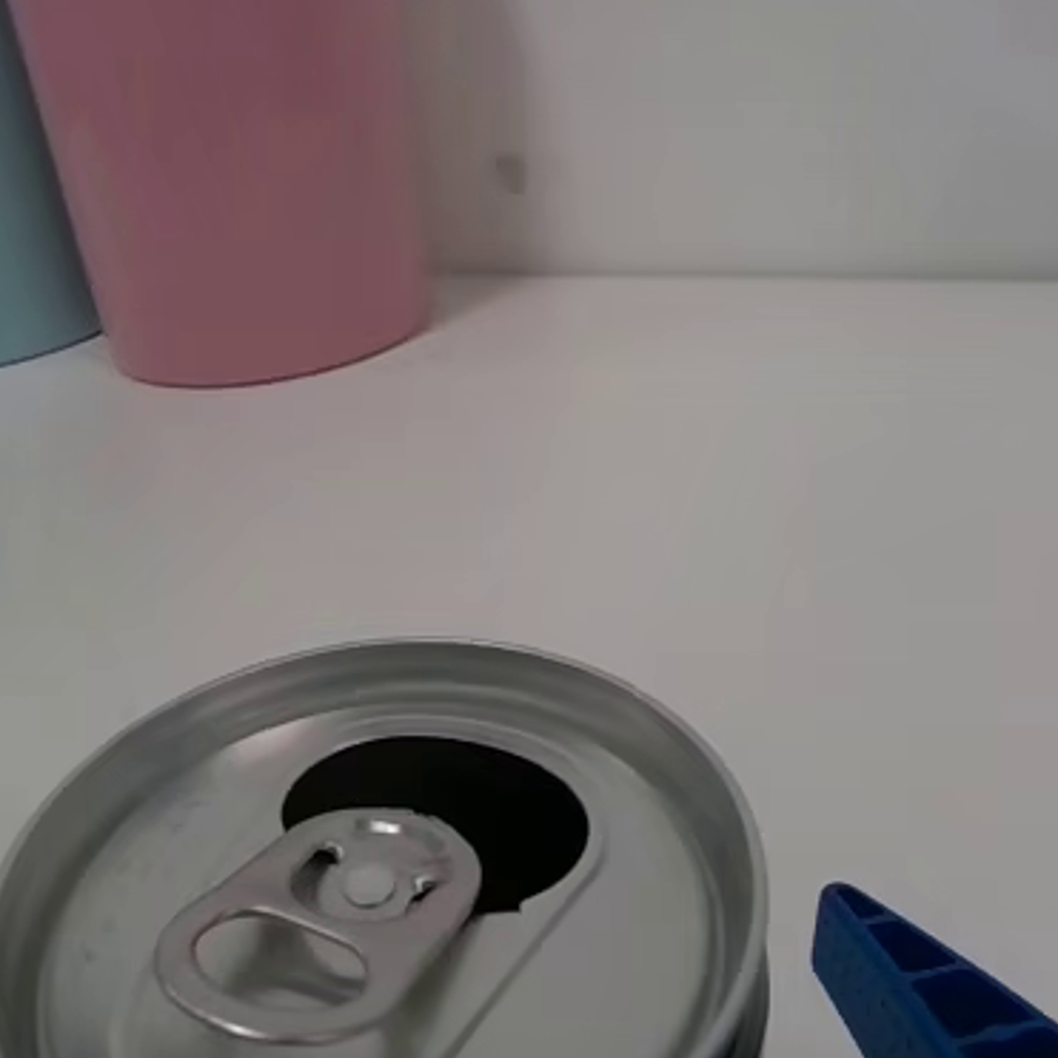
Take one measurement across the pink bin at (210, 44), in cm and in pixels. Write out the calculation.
Real size ~ 14.0 cm
Endpoints: (28, 59), (394, 29)
Size in pixels = sqrt((394 - 28)**2 + (59 - 29)**2) = 367 px
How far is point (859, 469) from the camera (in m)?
0.333
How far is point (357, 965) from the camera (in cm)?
7.0
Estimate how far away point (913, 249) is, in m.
0.470
